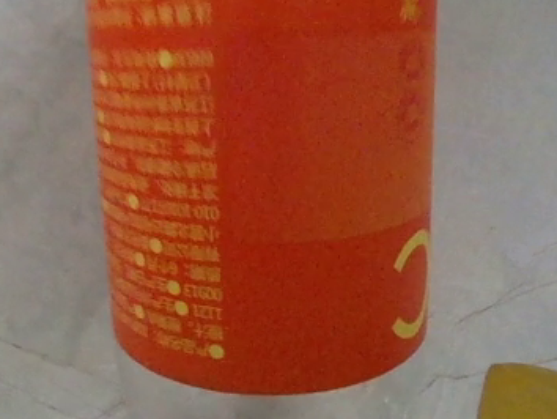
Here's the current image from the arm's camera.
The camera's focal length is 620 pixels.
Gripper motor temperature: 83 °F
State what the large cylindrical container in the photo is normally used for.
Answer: It is normally used to hold a product such as a drink.
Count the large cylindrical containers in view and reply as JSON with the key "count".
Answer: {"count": 1}
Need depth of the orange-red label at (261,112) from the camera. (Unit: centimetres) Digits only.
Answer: 8
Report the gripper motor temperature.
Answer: 83 °F
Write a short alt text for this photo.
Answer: An orange-red cylindrical container with yellow printing stands against a pale grey marbled surface.
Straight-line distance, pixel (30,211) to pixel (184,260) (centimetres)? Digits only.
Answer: 6
